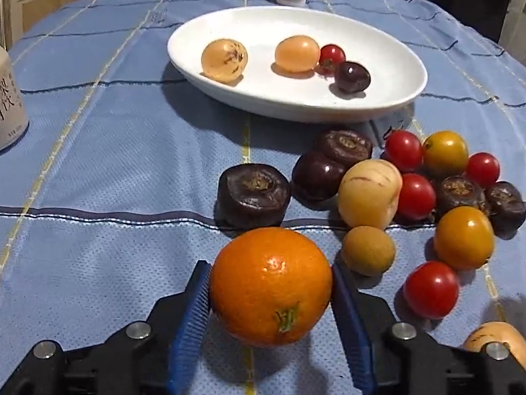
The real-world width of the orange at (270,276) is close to 4.2 cm.
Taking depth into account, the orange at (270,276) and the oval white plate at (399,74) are 28.5 cm apart.
